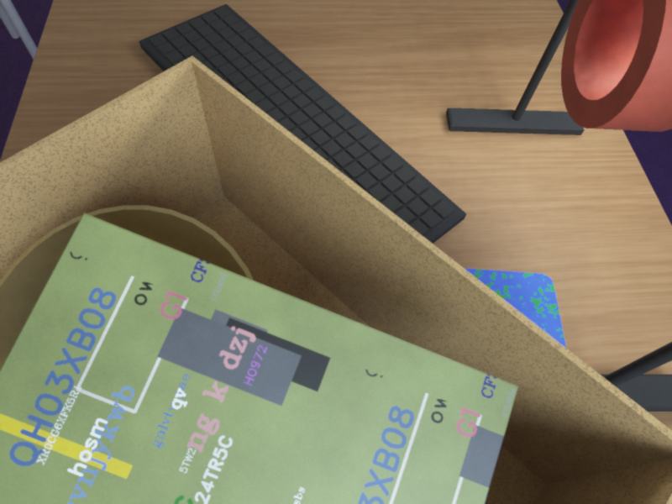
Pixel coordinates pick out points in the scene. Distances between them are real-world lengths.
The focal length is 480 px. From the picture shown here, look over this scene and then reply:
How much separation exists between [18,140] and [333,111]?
34.9 cm

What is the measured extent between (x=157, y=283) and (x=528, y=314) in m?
0.358

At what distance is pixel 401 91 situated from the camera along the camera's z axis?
0.604 metres

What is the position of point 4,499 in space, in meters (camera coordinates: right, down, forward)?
(-0.137, 0.102, 0.201)

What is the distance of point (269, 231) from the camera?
1.553 feet

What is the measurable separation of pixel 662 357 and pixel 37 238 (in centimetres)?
44.8

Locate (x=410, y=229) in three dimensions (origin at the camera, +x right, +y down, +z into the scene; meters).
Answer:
(0.045, -0.014, 0.296)

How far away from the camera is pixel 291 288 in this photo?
1.496ft

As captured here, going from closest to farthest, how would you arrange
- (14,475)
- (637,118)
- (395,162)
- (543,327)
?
1. (14,475)
2. (637,118)
3. (543,327)
4. (395,162)

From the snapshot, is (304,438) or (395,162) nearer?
(304,438)

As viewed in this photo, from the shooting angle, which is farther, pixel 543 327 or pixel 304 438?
pixel 543 327

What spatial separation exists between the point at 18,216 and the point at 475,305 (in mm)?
311

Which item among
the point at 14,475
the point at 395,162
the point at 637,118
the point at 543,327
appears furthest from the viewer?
the point at 395,162

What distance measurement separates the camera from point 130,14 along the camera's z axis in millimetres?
650

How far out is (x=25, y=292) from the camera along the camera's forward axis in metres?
0.329

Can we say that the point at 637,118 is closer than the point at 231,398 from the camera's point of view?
No

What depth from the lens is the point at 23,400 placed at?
8.21 inches

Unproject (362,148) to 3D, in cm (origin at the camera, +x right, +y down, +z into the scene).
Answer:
(2.9, -11.3, 53.0)

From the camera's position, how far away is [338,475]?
0.704 ft

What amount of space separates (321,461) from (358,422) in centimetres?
2.3

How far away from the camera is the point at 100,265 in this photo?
0.731 ft

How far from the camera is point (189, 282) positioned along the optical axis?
225mm

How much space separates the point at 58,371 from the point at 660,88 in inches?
13.97
